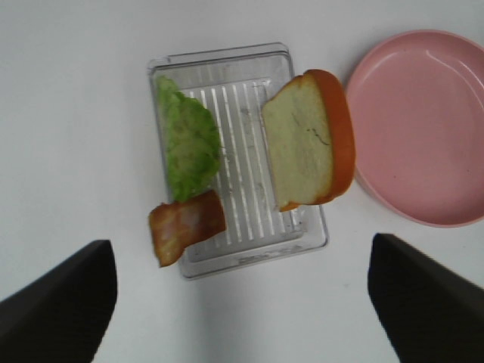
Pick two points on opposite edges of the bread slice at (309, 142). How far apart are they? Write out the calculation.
Physical span: about 9.9 cm
Opposite edges: (299, 76), (320, 203)
Span in pixels = sqrt((320 - 299)^2 + (203 - 76)^2) = 129 px
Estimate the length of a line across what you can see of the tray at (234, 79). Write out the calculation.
Physical span: about 20.5 cm
Opposite edges: (211, 51), (256, 262)
Span in pixels = sqrt((256 - 211)^2 + (262 - 51)^2) = 216 px
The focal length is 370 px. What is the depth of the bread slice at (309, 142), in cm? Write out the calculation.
Distance from the camera = focal length * physical span / span in pixels = 370 * 9.9 / 129 = 28.4 cm
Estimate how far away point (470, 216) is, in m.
0.39
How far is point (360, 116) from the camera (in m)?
0.40
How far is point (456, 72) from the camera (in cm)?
42.6
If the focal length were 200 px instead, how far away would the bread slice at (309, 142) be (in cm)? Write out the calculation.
Distance from the camera = focal length * physical span / span in pixels = 200 * 9.9 / 129 = 15.3 cm
